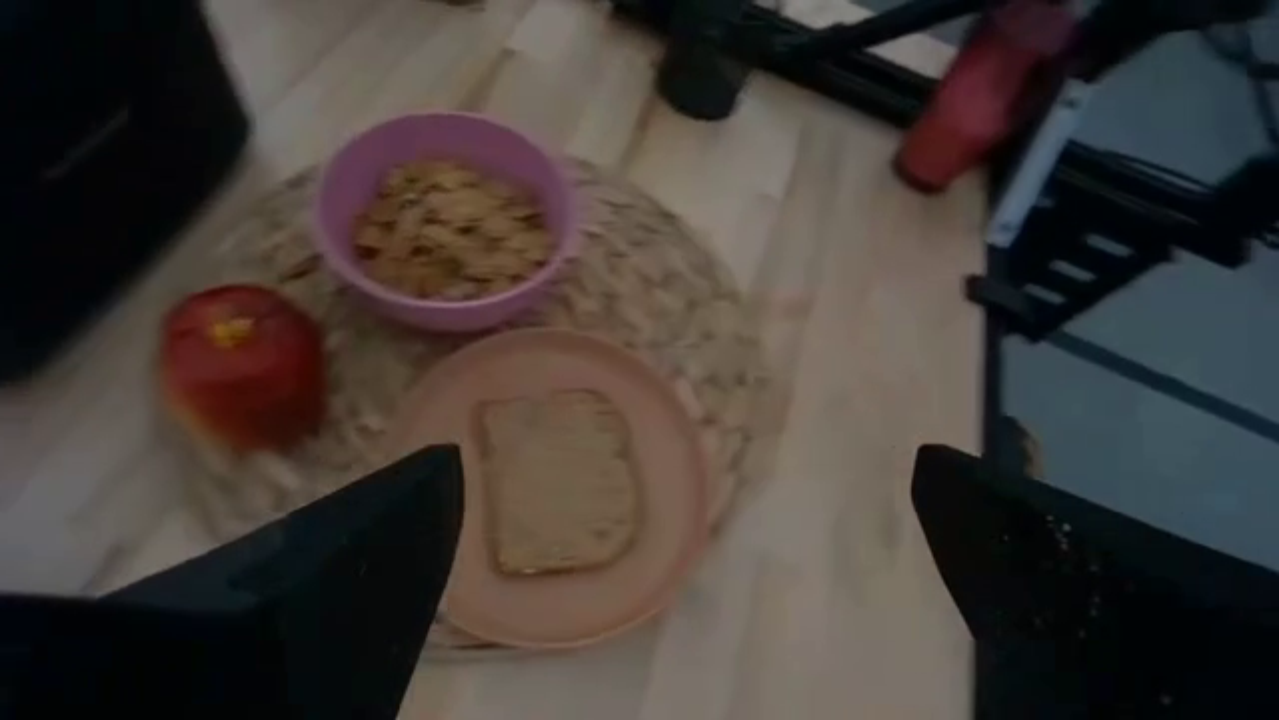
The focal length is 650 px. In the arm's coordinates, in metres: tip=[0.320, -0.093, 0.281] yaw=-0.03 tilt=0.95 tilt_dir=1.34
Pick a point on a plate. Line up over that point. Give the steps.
Plate: at (548, 611)
Spot straight below the gripper: (522, 686)
Error right in the image ≈ 0.008 m
Error up in the image ≈ 0.034 m
Image right, in the arm's axes = (cos(yaw), sin(yaw)) = (cos(-0.03), sin(-0.03)) = (1.000, -0.030)
Image up, in the arm's axes = (-sin(yaw), cos(yaw)) = (0.030, 1.000)
Move = error right · image right + error up · image up = 0.008 · (1.000, -0.030) + 0.034 · (0.030, 1.000) = (0.009, 0.034) m
Target = tip + move = (0.320, -0.093) + (0.009, 0.034) = (0.329, -0.059) m
Distance to move = √(0.009² + 0.034²) = 0.035 m
Lined up to begin with (within 0.02 m)? 0.035 ≥ 0.02, so no
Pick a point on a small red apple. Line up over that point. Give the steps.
Small red apple: at (242, 343)
Spot straight below the gripper: (522, 686)
Error right in the image ≈ -0.154 m
Error up in the image ≈ 0.129 m
Image right, in the arm's axes = (cos(yaw), sin(yaw)) = (cos(-0.03), sin(-0.03)) = (1.000, -0.030)
Image up, in the arm's axes = (-sin(yaw), cos(yaw)) = (0.030, 1.000)
Move = error right · image right + error up · image up = -0.154 · (1.000, -0.030) + 0.129 · (0.030, 1.000) = (-0.150, 0.134) m
Target = tip + move = (0.320, -0.093) + (-0.150, 0.134) = (0.170, 0.041) m
Distance to move = √((-0.150)² + 0.134²) = 0.201 m
Lined up to begin with (within 0.02 m)? 0.201 ≥ 0.02, so no
